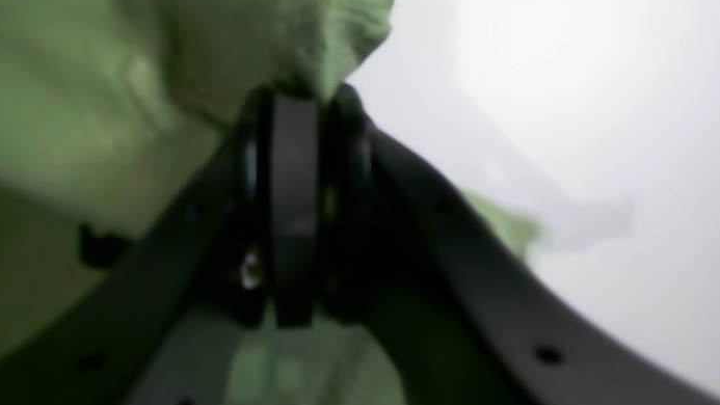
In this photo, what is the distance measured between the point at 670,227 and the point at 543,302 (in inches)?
7.92

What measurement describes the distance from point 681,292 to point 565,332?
8.31 inches

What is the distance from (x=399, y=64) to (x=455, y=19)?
1.12 inches

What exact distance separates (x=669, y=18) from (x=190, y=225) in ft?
0.745

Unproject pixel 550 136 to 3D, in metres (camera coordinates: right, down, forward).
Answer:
(0.072, -0.026, 0.224)

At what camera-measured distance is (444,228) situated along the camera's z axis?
0.078 meters

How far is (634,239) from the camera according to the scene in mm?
237

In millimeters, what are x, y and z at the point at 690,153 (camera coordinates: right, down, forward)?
(132, -21, 239)

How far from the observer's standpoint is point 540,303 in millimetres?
67

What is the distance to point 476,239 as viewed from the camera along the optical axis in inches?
3.02

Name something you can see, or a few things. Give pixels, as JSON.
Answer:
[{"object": "cloth", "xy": [11, 11]}]

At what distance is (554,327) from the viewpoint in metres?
0.064

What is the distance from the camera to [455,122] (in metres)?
0.214

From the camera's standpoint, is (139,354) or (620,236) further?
(620,236)

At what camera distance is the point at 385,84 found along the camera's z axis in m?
0.206

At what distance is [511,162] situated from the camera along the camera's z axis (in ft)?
0.724
